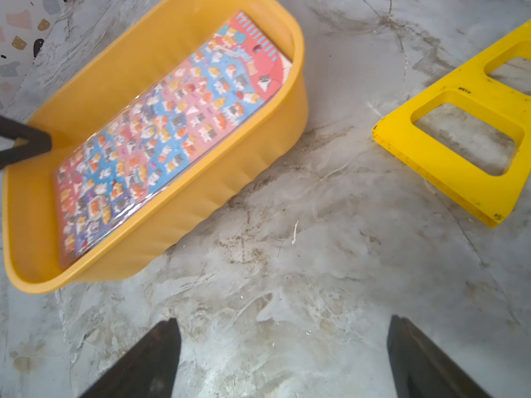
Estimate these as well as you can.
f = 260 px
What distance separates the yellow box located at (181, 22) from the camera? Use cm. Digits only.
23.8
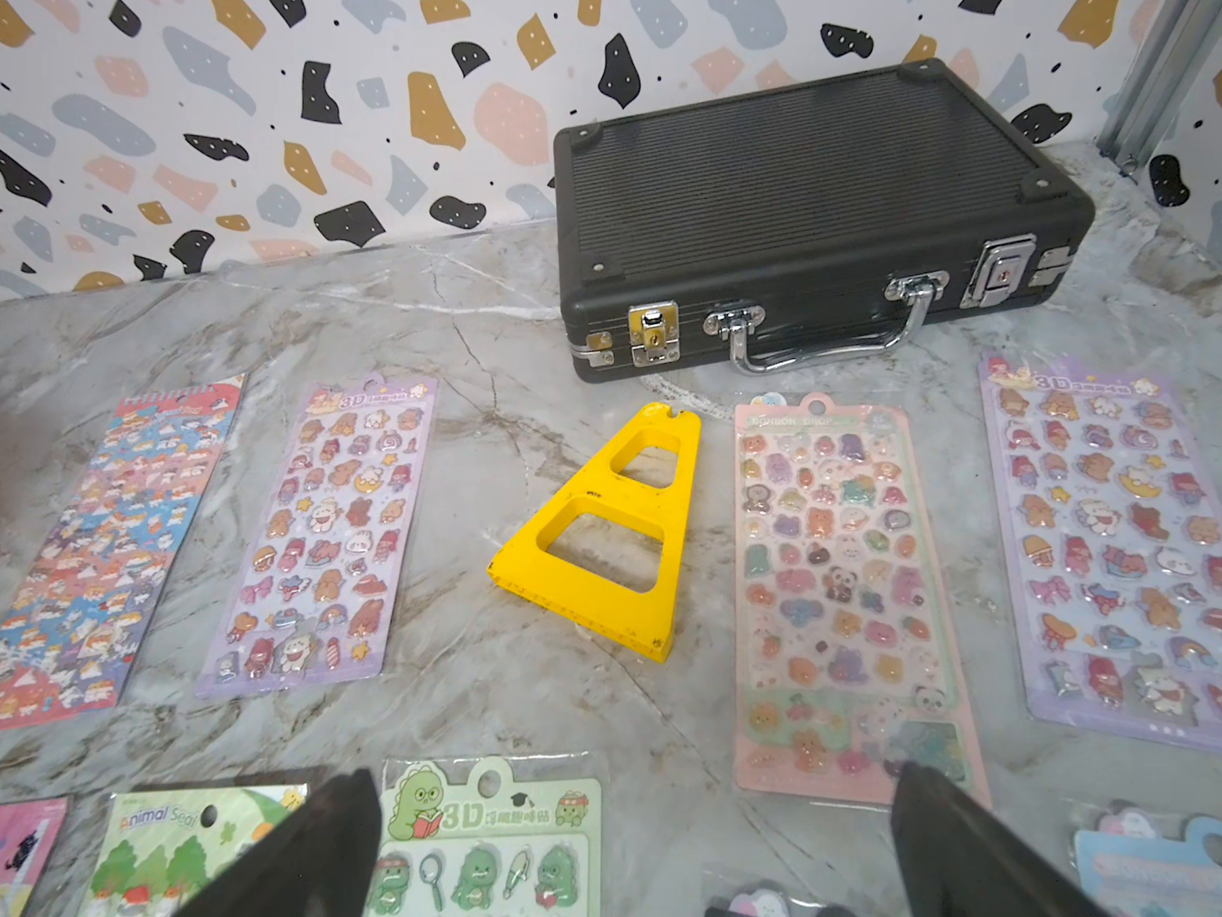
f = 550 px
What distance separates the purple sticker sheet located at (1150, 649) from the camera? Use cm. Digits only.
22.9
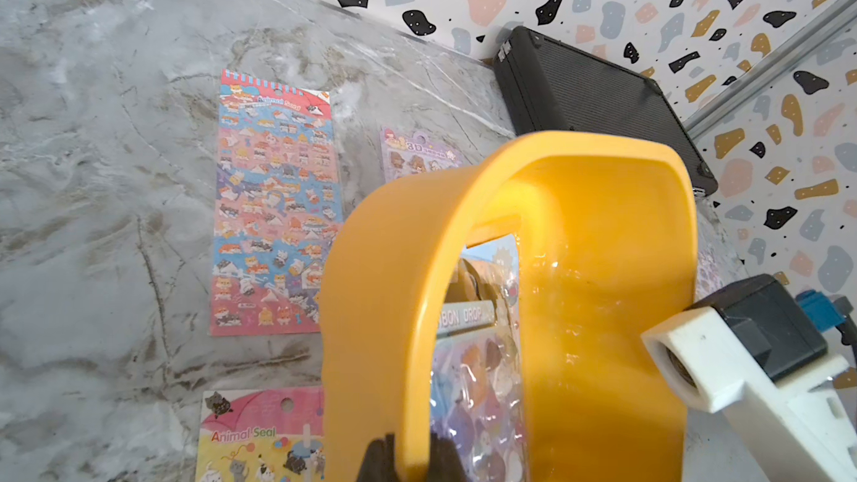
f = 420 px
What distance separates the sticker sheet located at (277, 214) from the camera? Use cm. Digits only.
31.0
